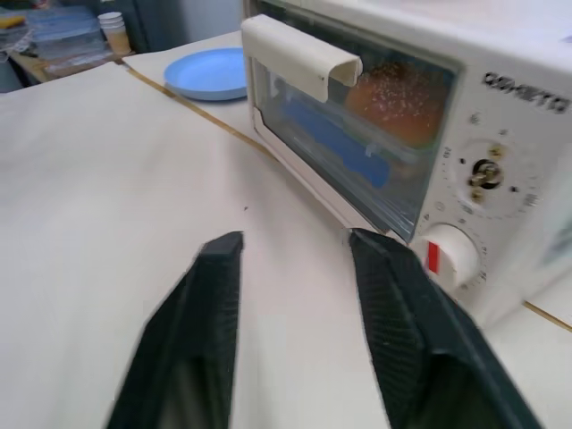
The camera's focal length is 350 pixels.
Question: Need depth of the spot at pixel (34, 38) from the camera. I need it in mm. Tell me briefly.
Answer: Looks like 949 mm.

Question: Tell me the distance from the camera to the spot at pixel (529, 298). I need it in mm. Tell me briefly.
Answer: Close to 249 mm.

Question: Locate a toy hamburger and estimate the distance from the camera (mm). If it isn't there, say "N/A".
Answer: (398, 99), 207 mm

